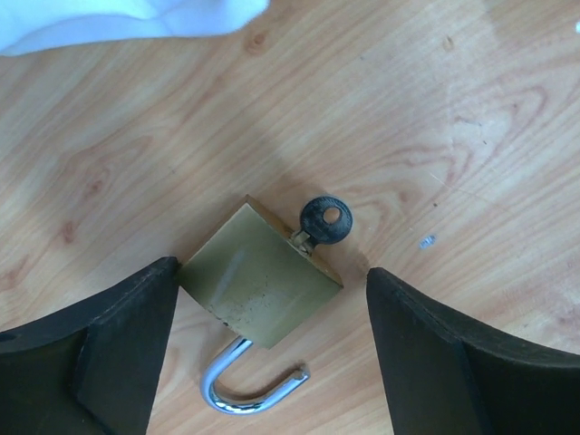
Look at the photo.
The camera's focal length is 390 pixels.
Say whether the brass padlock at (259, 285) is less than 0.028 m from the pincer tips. yes
